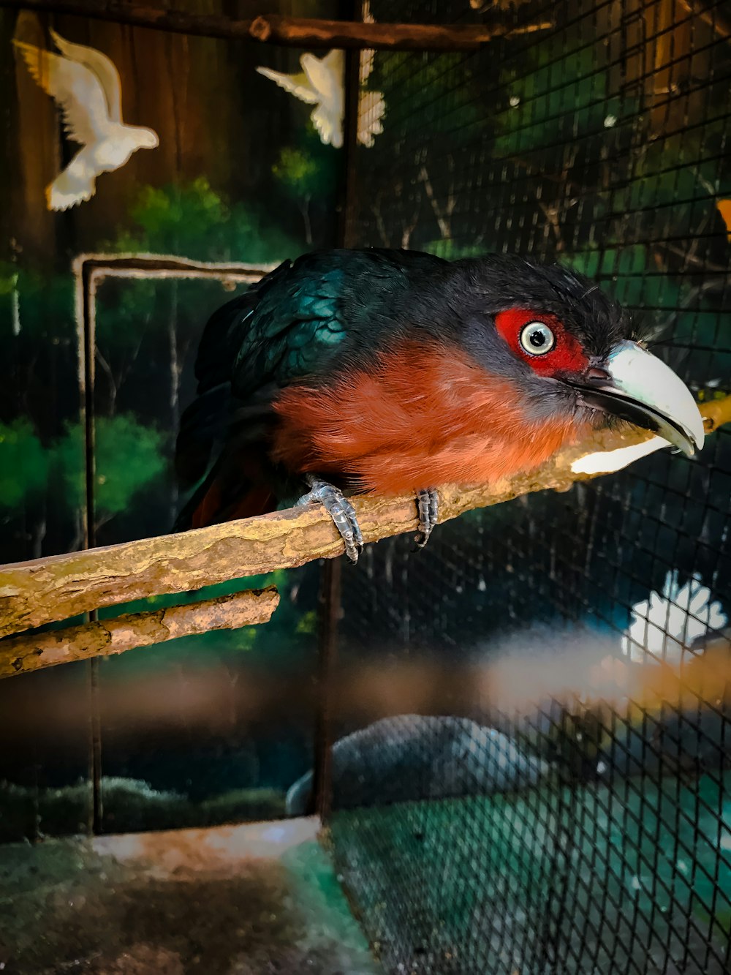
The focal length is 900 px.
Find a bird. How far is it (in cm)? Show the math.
Position in the image: (409, 381)
Edges: (183, 412), (667, 366)
Size in the image = √((667 − 183)² + (412 − 366)²) = 486 px
Actual size ≈ 22.0 cm
Depth = focal length × actual size ÷ size in the image = 900 × 22.0 ÷ 486 = 40.7 cm
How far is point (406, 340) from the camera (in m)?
0.404
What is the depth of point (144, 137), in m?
0.565
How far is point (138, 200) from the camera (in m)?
0.574
